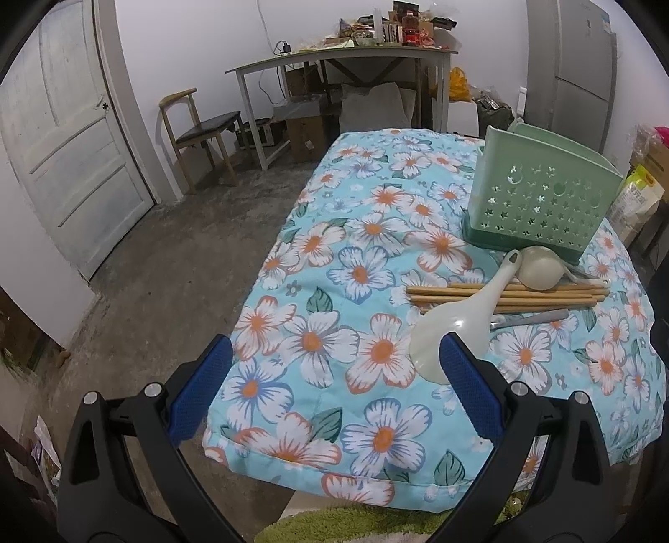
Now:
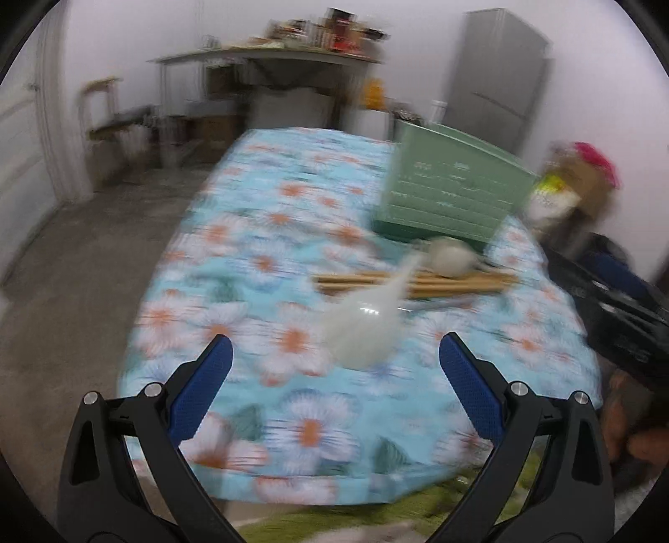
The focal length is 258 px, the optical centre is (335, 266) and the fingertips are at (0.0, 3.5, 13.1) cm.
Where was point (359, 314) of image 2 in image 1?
[444, 328]
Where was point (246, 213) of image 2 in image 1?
[340, 223]
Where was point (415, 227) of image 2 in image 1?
[508, 235]
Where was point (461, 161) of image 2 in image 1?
[549, 165]
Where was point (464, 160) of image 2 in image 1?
[552, 163]
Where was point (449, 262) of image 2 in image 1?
[539, 274]
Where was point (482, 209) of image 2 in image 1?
[571, 215]
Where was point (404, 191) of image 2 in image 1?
[495, 198]
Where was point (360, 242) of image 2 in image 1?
[452, 252]
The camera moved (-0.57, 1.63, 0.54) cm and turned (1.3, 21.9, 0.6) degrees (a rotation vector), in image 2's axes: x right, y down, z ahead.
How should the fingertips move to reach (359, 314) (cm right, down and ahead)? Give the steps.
Same point in image 1: (444, 328)
Lens distortion: too large to triangulate
Depth by eye: about 21.1 cm
Right of the camera = (x - centre x) * depth / focal length = (359 - 335) * 21.1 / 258 = 2.0 cm
Down from the camera = (y - centre y) * depth / focal length = (314 - 266) * 21.1 / 258 = 3.9 cm
Offset = (right, down, depth) - fingertips = (2.0, 3.9, 21.1) - (0.0, 3.5, 13.1) = (2.0, 0.4, 8.0) cm
Between the fingers? no
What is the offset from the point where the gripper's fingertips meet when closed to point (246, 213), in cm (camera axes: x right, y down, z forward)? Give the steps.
Same point in image 1: (340, 223)
Lens distortion: too large to triangulate
Depth by eye: about 26.1 cm
Right of the camera: about -9.5 cm
Down from the camera: about -5.7 cm
Offset = (right, down, depth) - fingertips = (-9.5, -5.7, 26.1) - (0.0, 3.5, 13.1) = (-9.5, -9.2, 13.0) cm
Between the fingers? no
